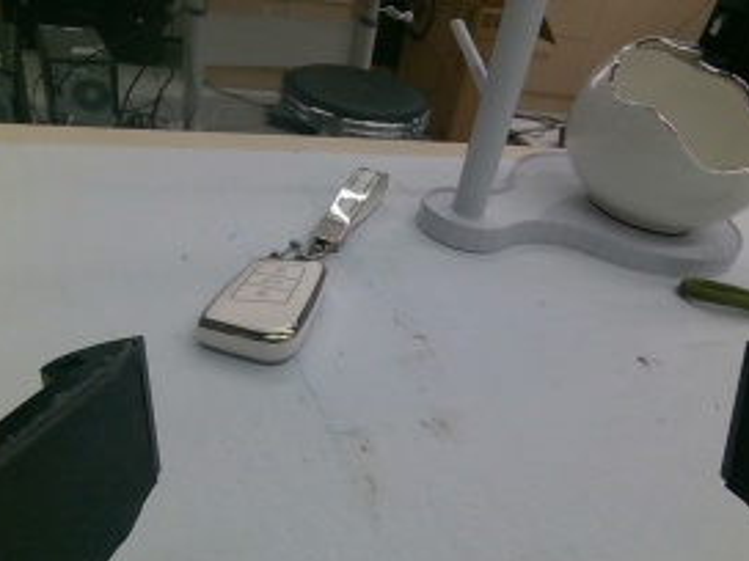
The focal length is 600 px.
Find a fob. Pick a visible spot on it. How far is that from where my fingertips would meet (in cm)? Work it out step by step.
Where the fingertips would meet: at (431, 369), depth ~ 11.4 cm
Fob: at (257, 320), depth ~ 24.0 cm
Forward = object depth - fingertip depth = 24.0 - 11.4 = 12.6 cm
Right of the fingertips ~ -5.9 cm
Down from the fingertips ~ -1.1 cm
Total distance = sqrt(forward**2 + right**2 + down**2) = sqrt(12.6**2 + (-5.9)**2 + (-1.1)**2) = 14.0 cm
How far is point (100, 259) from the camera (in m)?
0.28
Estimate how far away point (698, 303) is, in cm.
35.8
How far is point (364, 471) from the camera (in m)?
0.21
